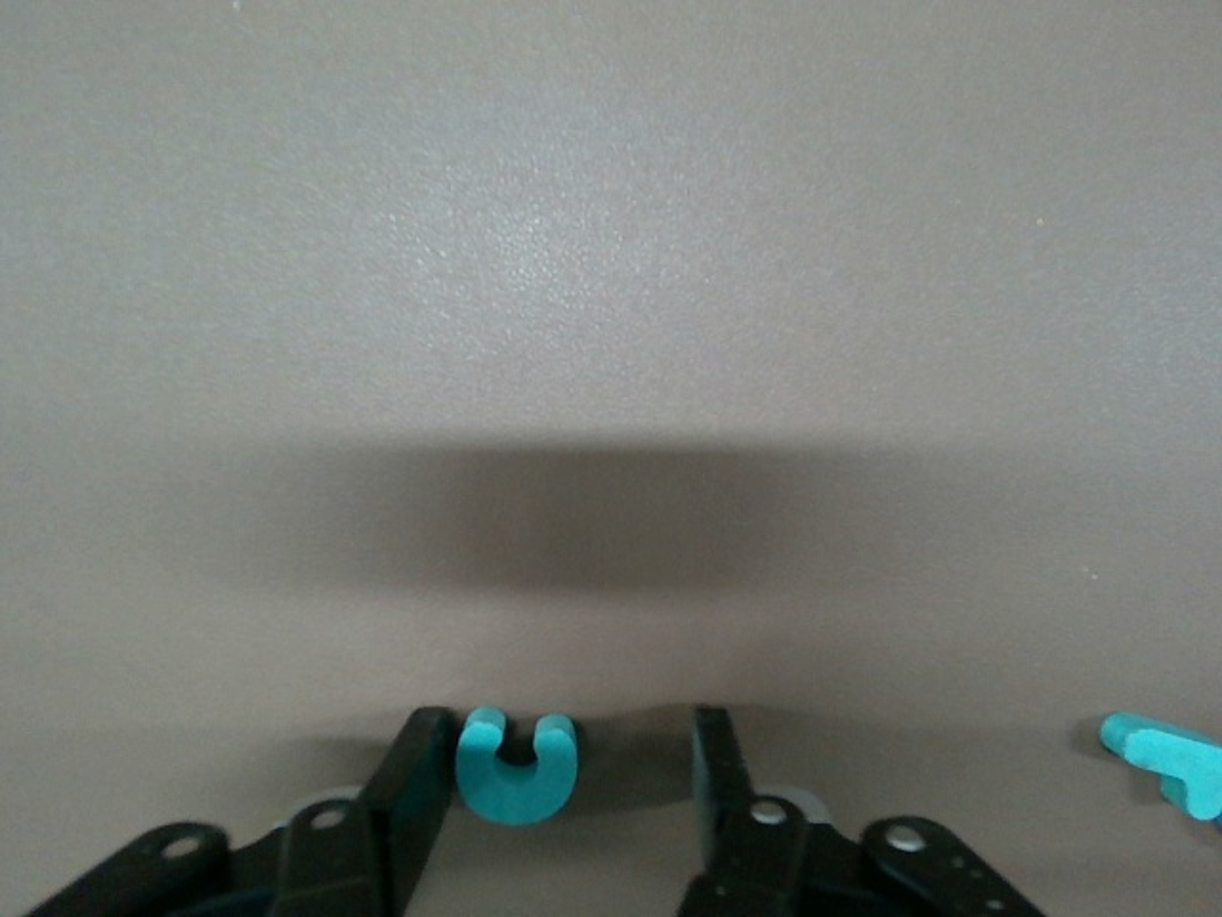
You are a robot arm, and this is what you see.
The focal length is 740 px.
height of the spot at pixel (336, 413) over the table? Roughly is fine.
0 inches

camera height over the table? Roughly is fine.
6 inches

